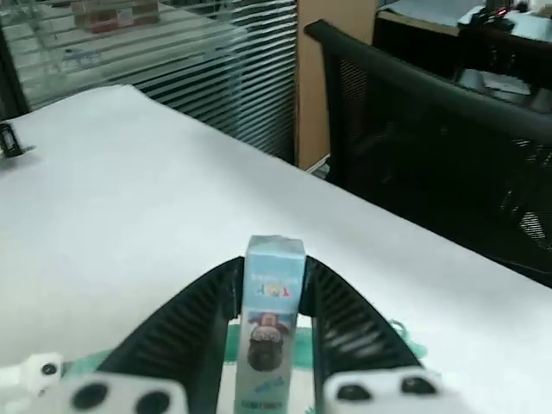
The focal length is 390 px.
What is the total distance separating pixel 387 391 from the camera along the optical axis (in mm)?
75

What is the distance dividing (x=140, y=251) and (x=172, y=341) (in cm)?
35.1

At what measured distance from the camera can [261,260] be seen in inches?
4.93

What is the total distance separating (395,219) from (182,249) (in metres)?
0.269

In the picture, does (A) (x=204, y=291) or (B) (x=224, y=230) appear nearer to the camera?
(A) (x=204, y=291)

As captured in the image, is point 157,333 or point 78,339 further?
point 78,339

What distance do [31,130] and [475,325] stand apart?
24.77 inches

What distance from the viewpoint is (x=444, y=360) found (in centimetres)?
36.2

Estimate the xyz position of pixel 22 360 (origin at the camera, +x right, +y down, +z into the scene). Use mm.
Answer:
(-216, 127, 320)

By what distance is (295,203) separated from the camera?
19.86 inches

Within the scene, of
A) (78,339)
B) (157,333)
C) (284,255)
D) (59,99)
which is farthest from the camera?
(59,99)

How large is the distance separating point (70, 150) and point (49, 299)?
25.1 cm

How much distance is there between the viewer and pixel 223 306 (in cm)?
11.3

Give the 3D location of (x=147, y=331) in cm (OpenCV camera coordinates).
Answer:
(-3.3, 3.0, 9.4)

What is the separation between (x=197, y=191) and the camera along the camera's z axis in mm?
503

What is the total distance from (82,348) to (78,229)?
0.148 metres

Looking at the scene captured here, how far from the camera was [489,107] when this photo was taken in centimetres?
39.8

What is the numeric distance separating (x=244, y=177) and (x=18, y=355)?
0.316 meters

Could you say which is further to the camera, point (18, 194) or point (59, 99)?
point (59, 99)

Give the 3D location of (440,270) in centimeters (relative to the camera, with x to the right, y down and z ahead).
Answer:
(17.8, 7.2, 44.6)

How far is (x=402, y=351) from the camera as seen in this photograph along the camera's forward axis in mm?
90

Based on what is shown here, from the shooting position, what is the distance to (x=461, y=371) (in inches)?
14.02

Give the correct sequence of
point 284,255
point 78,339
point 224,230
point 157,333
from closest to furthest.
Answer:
point 157,333 < point 284,255 < point 78,339 < point 224,230
